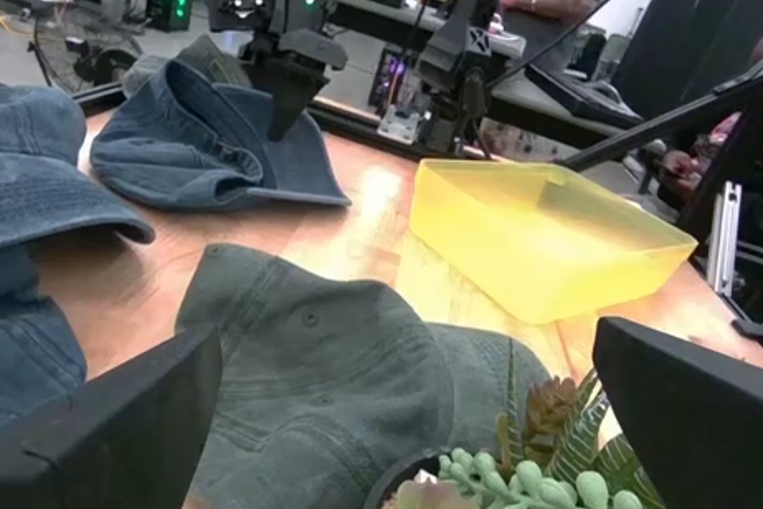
right or left: gripper position relative to the small potted succulent near 555,488 in the photo?
[A] left [B] right
=> A
Is advancing the gripper 3 centimetres enough to take its fingertips past the small potted succulent near 555,488?
[A] No [B] Yes
=> B
